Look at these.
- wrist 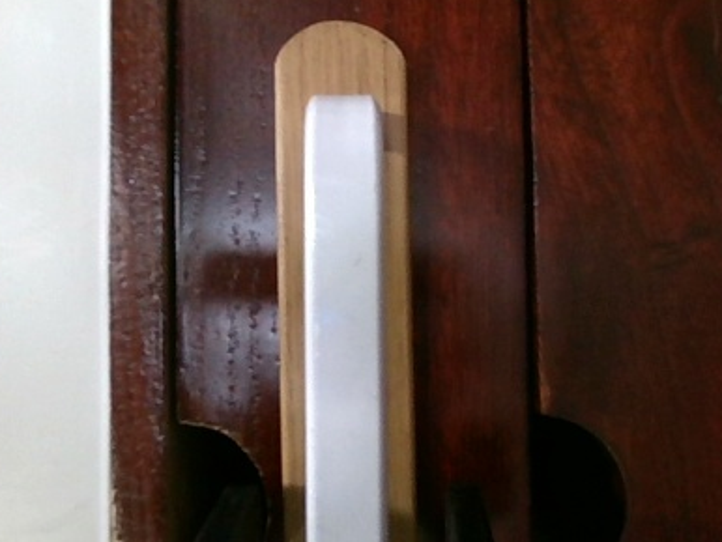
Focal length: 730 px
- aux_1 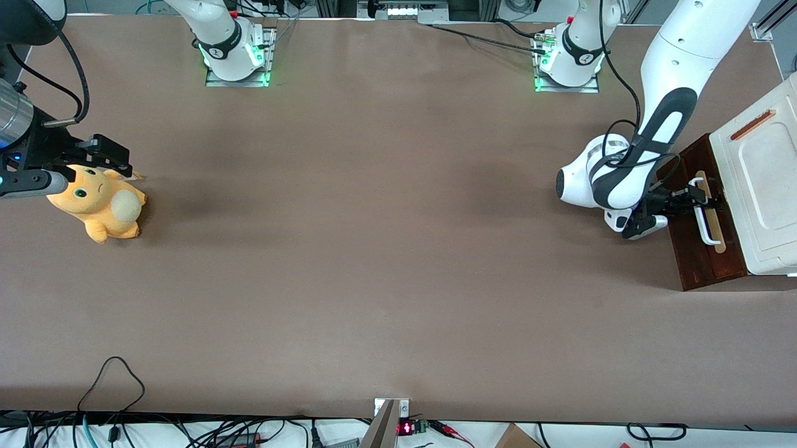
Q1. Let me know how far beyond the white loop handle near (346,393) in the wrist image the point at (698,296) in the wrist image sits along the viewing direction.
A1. 29 mm

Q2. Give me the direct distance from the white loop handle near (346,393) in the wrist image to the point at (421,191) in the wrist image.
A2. 52 mm

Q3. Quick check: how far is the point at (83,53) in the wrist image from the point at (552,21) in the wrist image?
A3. 107 mm

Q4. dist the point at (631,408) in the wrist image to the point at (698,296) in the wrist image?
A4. 30 mm

